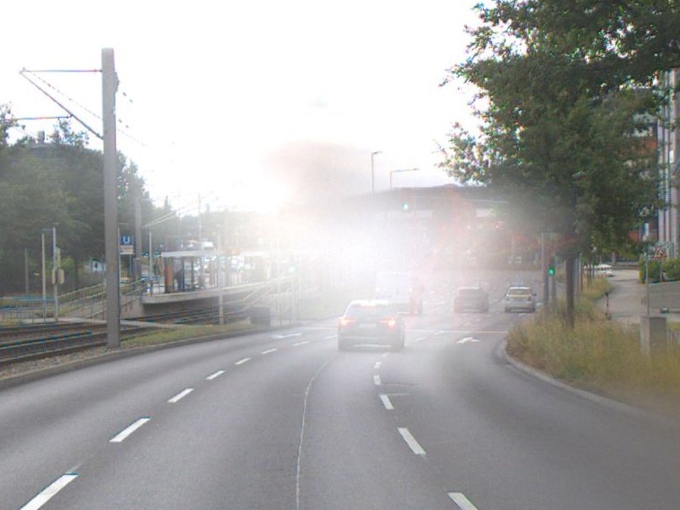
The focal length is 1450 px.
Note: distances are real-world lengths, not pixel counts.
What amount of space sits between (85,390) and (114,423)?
6007 millimetres

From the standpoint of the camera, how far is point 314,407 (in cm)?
2032

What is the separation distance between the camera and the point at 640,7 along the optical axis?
24.1 meters

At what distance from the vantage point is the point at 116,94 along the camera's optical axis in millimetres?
38700

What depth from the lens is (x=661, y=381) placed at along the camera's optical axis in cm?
2023

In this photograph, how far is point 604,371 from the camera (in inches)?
973

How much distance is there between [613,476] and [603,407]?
8.60m

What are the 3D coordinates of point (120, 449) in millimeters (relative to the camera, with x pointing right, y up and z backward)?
(-2241, -1883, -14674)

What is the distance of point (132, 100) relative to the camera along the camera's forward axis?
138 feet

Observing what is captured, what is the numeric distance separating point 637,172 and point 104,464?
25.2 meters

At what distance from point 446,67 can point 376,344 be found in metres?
19.6

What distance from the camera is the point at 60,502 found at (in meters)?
10.7

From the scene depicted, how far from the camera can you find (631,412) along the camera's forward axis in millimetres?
19998

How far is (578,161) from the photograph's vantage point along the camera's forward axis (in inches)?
1403

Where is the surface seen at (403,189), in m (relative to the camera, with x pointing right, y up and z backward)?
(2.79, 2.76, -64.32)

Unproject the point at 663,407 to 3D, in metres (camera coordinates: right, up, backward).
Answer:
(4.18, -1.89, -18.94)

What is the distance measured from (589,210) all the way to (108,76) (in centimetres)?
1310
